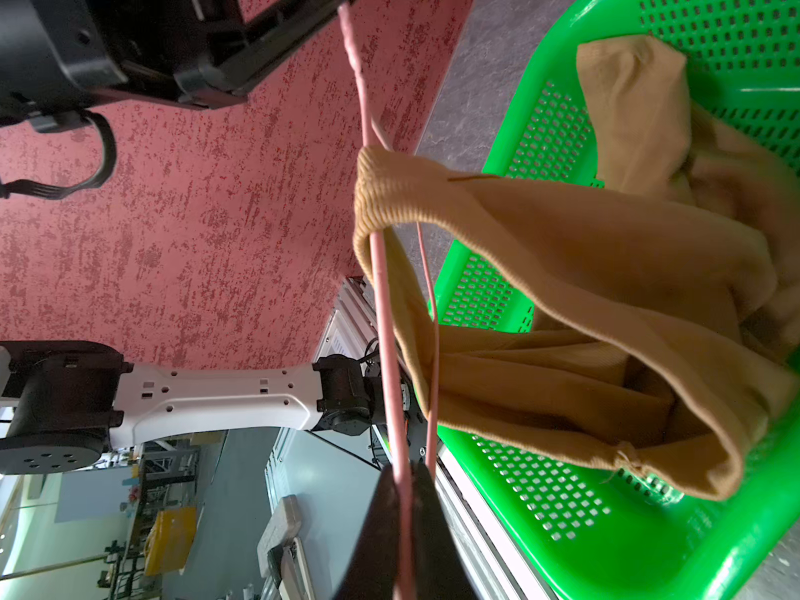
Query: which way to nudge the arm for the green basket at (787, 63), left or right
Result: Right.
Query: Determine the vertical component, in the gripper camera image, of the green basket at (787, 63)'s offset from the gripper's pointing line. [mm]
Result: Up by 116 millimeters.
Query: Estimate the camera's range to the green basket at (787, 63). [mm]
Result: 222 millimeters.
